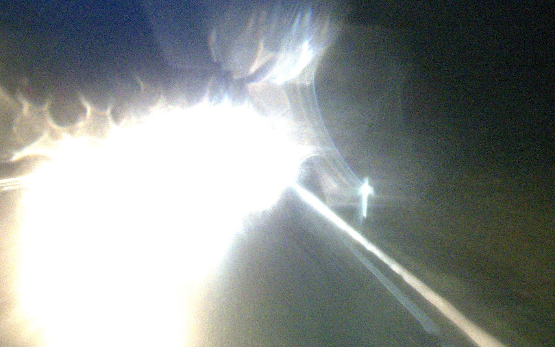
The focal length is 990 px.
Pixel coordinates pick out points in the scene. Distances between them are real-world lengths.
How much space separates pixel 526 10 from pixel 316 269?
12.6 metres

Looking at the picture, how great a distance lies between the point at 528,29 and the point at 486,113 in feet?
17.3

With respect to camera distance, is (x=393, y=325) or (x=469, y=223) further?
(x=469, y=223)

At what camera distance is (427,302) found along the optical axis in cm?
1050

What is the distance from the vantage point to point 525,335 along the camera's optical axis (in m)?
8.07

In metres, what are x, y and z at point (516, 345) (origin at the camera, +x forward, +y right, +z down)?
(7.65, 1.86, 1.35)

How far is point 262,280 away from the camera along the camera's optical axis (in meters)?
11.8

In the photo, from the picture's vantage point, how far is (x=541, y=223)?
1536cm

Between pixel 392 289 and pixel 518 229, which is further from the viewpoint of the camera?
pixel 518 229

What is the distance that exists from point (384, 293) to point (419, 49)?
3021 cm

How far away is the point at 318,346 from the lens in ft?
25.6

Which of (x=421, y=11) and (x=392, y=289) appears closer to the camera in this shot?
(x=392, y=289)

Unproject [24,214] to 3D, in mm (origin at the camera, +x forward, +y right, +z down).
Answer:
(22159, -5621, 978)

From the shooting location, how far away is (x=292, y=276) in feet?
40.8

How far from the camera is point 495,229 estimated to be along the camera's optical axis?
1665 cm

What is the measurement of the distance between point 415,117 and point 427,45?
3.03 meters

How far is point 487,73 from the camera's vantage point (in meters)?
27.0

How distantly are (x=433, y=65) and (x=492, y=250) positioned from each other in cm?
2646

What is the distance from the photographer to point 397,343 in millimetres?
8161

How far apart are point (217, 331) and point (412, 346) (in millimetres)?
1706

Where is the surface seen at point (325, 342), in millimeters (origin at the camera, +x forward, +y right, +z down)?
(8178, 414, 1415)

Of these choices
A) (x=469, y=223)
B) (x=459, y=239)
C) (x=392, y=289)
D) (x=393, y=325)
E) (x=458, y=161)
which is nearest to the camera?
(x=393, y=325)

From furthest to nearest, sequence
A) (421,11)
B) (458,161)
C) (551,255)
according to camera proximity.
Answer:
1. (421,11)
2. (458,161)
3. (551,255)
